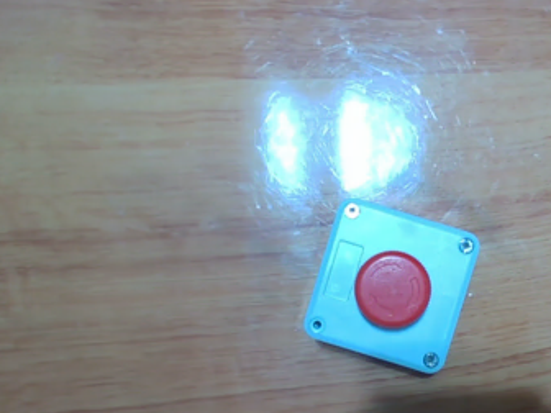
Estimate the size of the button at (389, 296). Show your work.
Real size ~ 3.6 cm
Edges: (380, 326), (404, 253)
Size in pixels = sqrt((404 - 380)**2 + (326 - 253)**2) = 77 px
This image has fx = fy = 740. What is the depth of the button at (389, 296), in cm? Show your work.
Distance = focal length * real size / size in pixels = 740 * 3.6 / 77 = 34.6 cm
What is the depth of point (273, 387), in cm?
43.0
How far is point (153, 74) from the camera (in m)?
0.427
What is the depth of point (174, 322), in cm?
43.0
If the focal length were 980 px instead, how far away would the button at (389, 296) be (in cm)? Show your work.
Distance = focal length * real size / size in pixels = 980 * 3.6 / 77 = 45.8 cm
